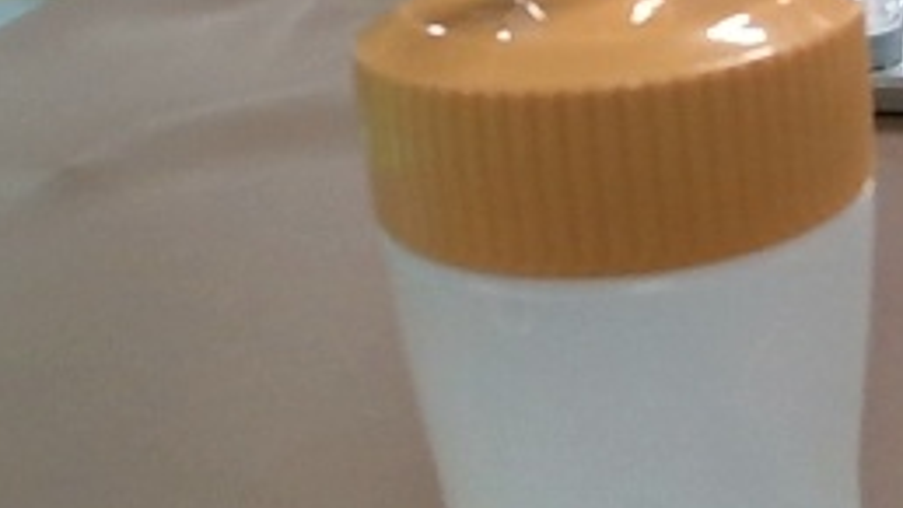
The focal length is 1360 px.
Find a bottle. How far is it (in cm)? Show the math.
Pixel: (638, 499)
Edge pixels: (399, 326), (870, 287)
Apparent size = sqrt((870 - 399)^2 + (326 - 287)^2) = 473 px
Physical size: about 4.8 cm
Depth = focal length * physical size / apparent size = 1360 * 4.8 / 473 = 13.8 cm
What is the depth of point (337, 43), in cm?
74.4
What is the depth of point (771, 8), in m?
0.123
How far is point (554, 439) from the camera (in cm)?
13.0
